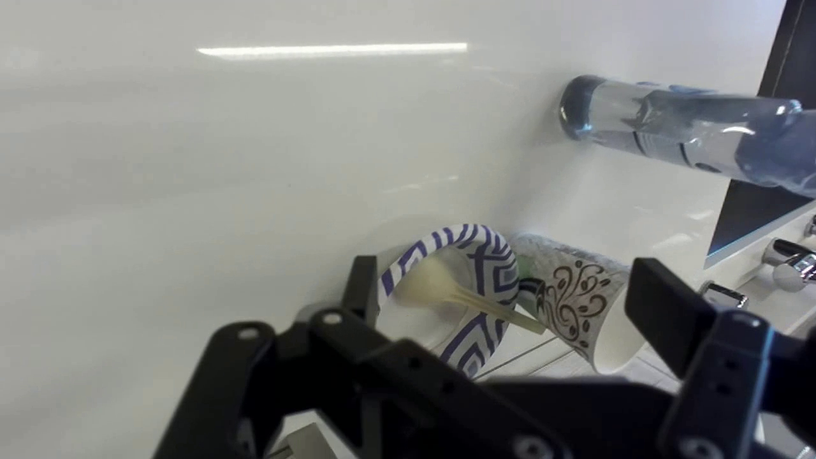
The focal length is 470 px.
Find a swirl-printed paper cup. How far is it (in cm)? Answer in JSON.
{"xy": [574, 281], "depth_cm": 34.3}
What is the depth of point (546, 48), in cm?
35.0
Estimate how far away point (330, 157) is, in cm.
28.1
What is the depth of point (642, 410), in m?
0.087
